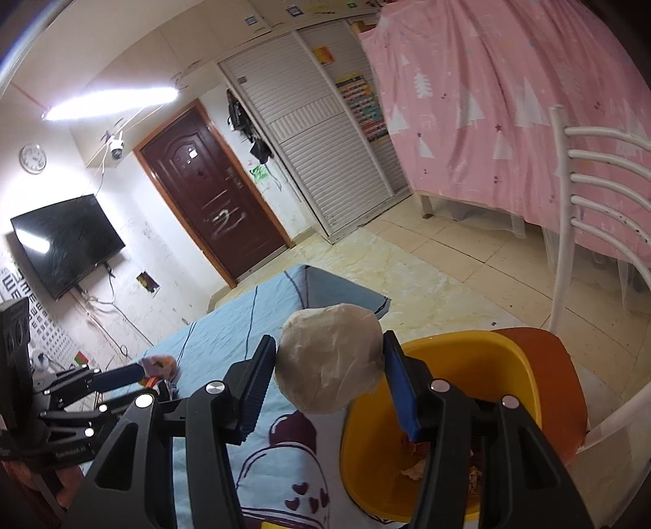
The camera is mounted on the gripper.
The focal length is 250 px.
Question: For this image, determine the depth of the yellow bin @ [468, 366].
a) 28 centimetres
b) 17 centimetres
c) 46 centimetres
d) 10 centimetres
Answer: a

Question: Camera-to-surface at [444, 249] range?
a) 305 centimetres
b) 142 centimetres
Answer: b

Question: What's the depth of the counter @ [228, 334] in this frame?
a) 187 centimetres
b) 33 centimetres
c) 59 centimetres
d) 105 centimetres
Answer: b

Question: What's the range from the camera to the crumpled paper wad @ [330, 358]?
a) 10 centimetres
b) 5 centimetres
c) 23 centimetres
d) 2 centimetres
Answer: a

Question: What's the distance to the surface at [438, 325] from the camera position?
a) 105 centimetres
b) 202 centimetres
Answer: a

Question: Please report the distance between the lens and the surface at [313, 464].
a) 7 centimetres
b) 14 centimetres
c) 10 centimetres
Answer: b

Question: Quick one: the surface at [230, 250] or the surface at [306, 475], which is farther out from the camera?
a) the surface at [230, 250]
b) the surface at [306, 475]
Answer: a

Question: In this photo, does the surface at [452, 234] lie less than 210 centimetres from the point the shot was taken from?
a) Yes
b) No
Answer: a

